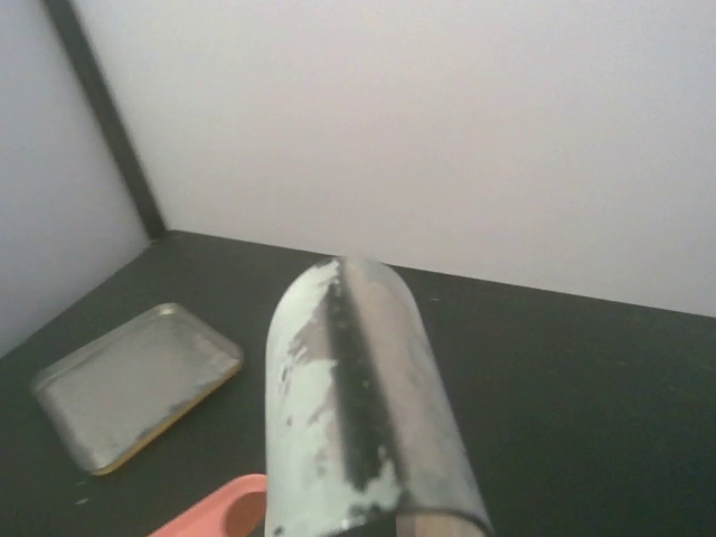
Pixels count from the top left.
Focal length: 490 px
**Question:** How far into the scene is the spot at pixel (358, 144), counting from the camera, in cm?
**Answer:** 59.0

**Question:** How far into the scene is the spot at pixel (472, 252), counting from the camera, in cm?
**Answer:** 60.8

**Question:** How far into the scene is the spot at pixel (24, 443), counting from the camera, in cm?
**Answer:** 48.7

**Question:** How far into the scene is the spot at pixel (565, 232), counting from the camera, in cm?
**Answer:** 54.0

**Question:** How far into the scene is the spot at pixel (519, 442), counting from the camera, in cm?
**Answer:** 41.5

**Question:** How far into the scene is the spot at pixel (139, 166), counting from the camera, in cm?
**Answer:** 79.3

